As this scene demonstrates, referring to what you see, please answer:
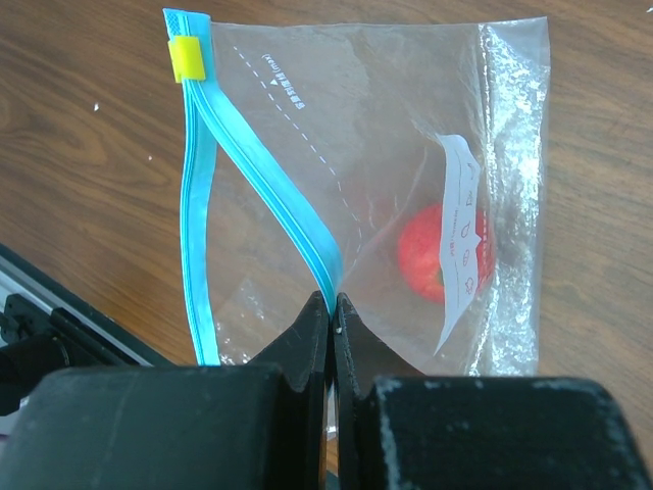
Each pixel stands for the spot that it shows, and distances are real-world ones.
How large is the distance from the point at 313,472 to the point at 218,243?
34.0 cm

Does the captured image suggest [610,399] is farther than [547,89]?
No

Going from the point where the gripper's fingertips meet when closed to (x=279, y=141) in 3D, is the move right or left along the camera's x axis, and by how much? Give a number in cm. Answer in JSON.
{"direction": "left", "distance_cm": 4.8}

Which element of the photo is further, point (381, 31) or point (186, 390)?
point (381, 31)

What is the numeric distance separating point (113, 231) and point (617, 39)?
18.57 inches

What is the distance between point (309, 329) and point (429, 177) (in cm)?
23.5

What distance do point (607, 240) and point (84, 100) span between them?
1.639 feet

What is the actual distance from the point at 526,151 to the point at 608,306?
12.2 cm

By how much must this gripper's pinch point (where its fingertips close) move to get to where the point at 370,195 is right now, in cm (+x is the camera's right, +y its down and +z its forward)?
(3.1, -6.3, 17.9)

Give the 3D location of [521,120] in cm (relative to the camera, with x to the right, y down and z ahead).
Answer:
(13.2, -9.2, 28.0)

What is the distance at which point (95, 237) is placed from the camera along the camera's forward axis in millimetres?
445

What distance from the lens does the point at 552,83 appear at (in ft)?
0.882

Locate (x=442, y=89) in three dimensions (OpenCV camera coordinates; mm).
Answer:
(80, -121, 298)

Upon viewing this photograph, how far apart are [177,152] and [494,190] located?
0.953 feet

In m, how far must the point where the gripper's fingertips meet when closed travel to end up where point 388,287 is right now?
0.188

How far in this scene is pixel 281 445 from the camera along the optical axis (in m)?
0.042

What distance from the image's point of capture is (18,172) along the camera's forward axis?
0.475 meters

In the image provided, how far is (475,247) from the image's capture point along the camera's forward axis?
12.03 inches

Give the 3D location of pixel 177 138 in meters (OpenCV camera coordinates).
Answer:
(-0.152, -0.109, 0.385)

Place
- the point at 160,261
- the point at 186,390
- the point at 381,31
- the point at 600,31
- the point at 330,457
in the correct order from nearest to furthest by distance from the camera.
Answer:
the point at 186,390
the point at 330,457
the point at 600,31
the point at 381,31
the point at 160,261

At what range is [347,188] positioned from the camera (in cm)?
33.5

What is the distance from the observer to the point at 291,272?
0.363m

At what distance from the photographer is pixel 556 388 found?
0.107 ft

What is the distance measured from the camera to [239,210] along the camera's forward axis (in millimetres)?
372

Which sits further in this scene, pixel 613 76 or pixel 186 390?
pixel 613 76

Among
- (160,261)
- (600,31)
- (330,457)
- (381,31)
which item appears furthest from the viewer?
(160,261)

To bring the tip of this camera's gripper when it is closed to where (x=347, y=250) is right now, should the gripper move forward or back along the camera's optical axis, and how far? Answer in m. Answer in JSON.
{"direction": "forward", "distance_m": 0.184}
